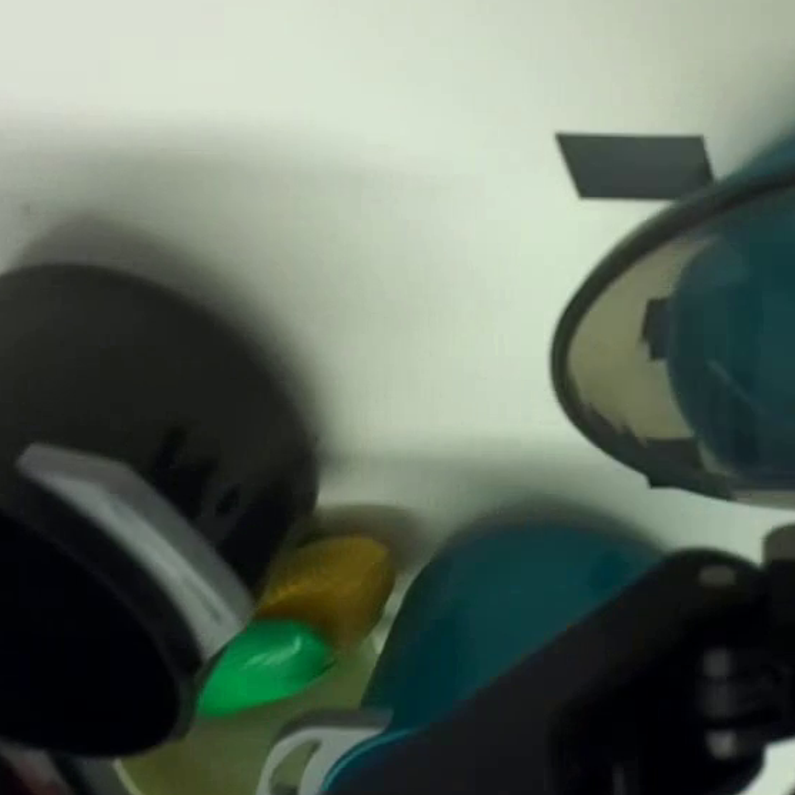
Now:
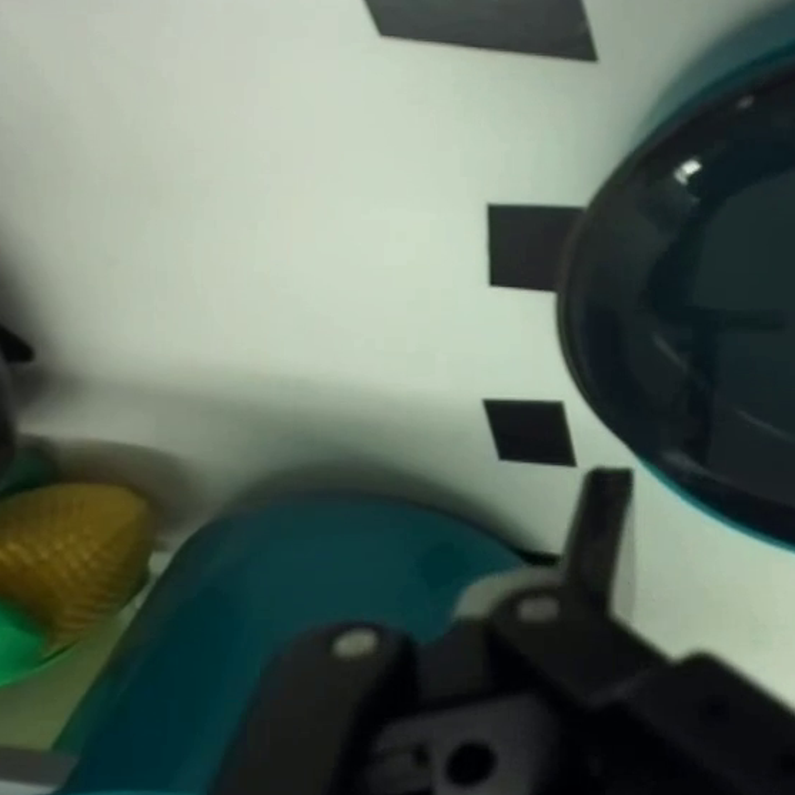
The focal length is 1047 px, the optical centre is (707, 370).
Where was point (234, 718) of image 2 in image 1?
[503, 671]
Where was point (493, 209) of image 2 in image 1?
[650, 303]
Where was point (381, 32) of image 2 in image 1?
[581, 196]
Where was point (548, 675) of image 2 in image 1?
on the gripper
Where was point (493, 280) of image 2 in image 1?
[649, 353]
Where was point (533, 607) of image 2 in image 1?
on the gripper
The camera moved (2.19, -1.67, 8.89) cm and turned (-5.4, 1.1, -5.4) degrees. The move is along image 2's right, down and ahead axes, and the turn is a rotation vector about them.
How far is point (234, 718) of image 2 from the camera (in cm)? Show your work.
In image 1: (503, 671)
Lens distortion: small
Without the rotation = (503, 671) rotated by (5.4, -1.1, 5.4) degrees = (464, 547)
Shift in x = 464 - 234 = 230 px
Pixels from centre = 464 - 707 = -243 px
Depth = (focal length * move right - pixels from centre * move ahead) / shift = (1047 * 2.19 - (-243) * 8.89) / 230 = (2292.93 - (-2160.27)) / 230 = 4453.2 / 230 = 19.4 cm
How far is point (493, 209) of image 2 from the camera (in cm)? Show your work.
In image 1: (650, 303)
Lens distortion: small
Without the rotation = (650, 303) rotated by (5.4, -1.1, 5.4) degrees = (640, 197)
Shift in x = 640 - 493 = 147 px
Pixels from centre = 640 - 707 = -67 px
Depth = (focal length * move right - pixels from centre * move ahead) / shift = (1047 * 2.19 - (-67) * 8.89) / 147 = (2292.93 - (-595.63)) / 147 = 2888.56 / 147 = 19.7 cm
